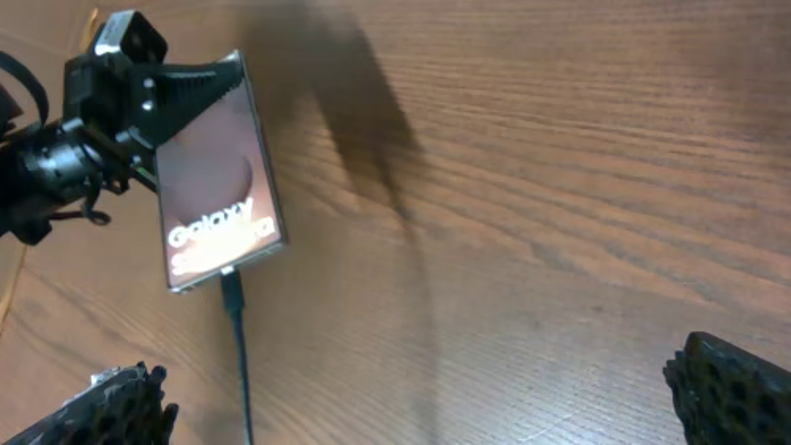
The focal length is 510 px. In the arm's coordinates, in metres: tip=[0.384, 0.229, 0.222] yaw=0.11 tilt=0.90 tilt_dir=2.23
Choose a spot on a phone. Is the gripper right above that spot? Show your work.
Phone: at (221, 179)
Where the gripper would land: (632, 378)
Offset right in the picture ~ -0.197 m
Offset up in the picture ~ 0.115 m
Picture right, in the arm's axes = (cos(yaw), sin(yaw)) = (cos(0.11), sin(0.11)) = (0.994, 0.110)
Picture up, in the arm's axes = (-sin(yaw), cos(yaw)) = (-0.110, 0.994)
Move = offset right * picture right + offset up * picture up = -0.197 * (0.994, 0.110) + 0.115 * (-0.110, 0.994) = (-0.208, 0.093) m
Goal = tip + move = (0.384, 0.229) + (-0.208, 0.093) = (0.176, 0.322) m
Length of the move = sqrt((-0.208)**2 + 0.093**2) = 0.228 m
Lined up (within 0.02 m)? 0.228 >= 0.02, so no
